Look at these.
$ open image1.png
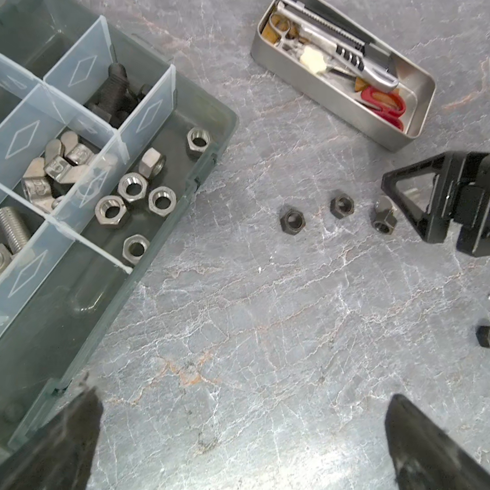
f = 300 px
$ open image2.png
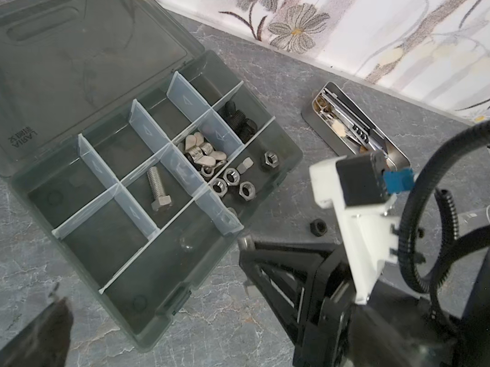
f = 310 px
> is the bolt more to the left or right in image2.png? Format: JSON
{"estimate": "left"}
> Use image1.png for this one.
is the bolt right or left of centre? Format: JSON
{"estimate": "left"}
